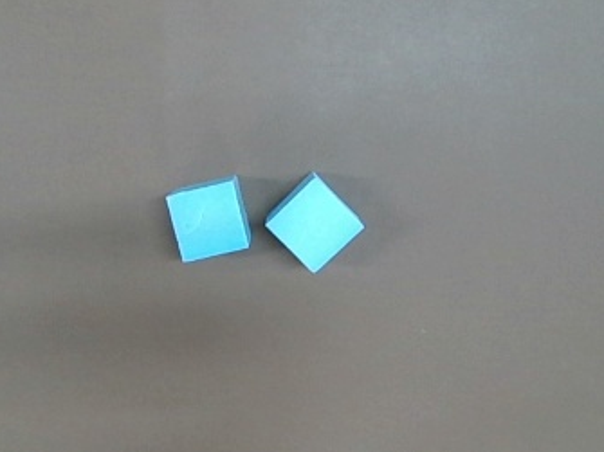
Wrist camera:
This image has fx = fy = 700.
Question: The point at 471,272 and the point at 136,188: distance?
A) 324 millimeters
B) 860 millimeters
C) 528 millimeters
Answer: A

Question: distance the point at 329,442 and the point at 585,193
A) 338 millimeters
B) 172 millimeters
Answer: A

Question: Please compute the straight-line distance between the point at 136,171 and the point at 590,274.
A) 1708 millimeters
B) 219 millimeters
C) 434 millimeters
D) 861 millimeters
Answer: C

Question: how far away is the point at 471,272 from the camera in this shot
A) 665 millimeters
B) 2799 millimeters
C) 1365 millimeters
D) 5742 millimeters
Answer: A

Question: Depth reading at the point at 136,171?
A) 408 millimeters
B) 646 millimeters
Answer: B

